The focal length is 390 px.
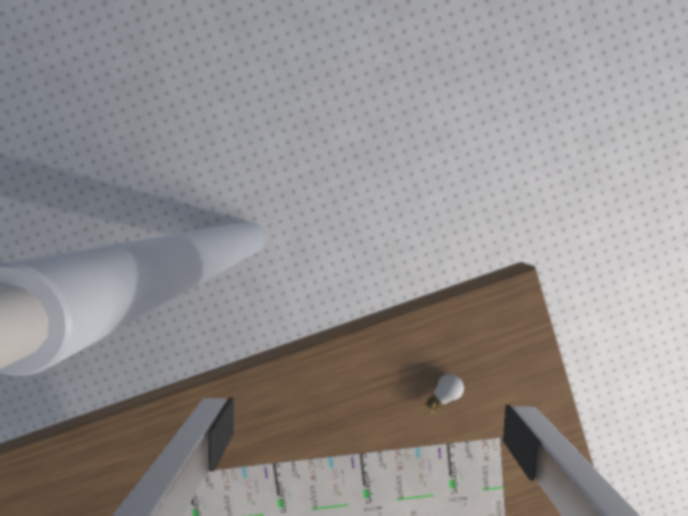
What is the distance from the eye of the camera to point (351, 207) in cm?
108.1

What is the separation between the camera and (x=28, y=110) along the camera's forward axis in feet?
3.407

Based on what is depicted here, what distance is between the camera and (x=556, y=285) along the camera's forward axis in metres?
1.117

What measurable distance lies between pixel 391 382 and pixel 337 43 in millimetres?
969

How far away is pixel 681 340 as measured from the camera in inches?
44.98

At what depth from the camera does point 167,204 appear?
1075 mm

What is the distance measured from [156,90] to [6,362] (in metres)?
0.964

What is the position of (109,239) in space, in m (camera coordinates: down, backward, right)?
(-0.051, -1.086, -0.657)

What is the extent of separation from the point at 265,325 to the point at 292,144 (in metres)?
0.518

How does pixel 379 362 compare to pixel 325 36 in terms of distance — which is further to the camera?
pixel 325 36

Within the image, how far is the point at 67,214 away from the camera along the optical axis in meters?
1.076

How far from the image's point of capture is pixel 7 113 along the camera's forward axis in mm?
1039

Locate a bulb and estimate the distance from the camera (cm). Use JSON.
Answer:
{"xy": [445, 393], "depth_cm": 31.0}

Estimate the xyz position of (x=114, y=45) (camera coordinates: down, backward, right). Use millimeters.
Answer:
(-560, -1019, -602)

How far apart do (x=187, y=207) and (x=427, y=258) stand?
0.689m

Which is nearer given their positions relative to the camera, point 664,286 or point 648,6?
point 648,6

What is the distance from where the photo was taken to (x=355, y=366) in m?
0.325

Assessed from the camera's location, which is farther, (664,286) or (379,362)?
(664,286)
